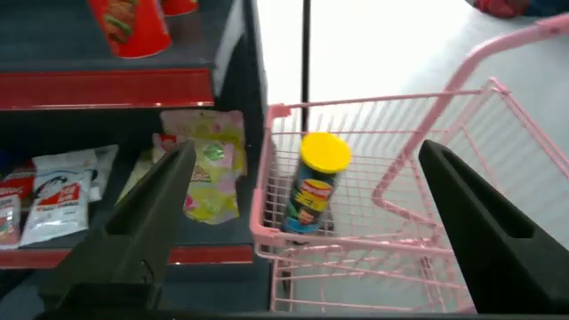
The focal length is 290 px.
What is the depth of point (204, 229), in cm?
65.0
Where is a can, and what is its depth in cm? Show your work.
Pixel: (324, 150)
Edges: (293, 179), (333, 188)
Size in pixels = sqrt((333 - 293)^2 + (188 - 179)^2) = 41 px
Actual size: about 5.6 cm
Distance from the camera = focal length * actual size / size in pixels = 290 * 5.6 / 41 = 39.6 cm
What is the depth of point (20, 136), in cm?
77.8
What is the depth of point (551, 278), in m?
0.065
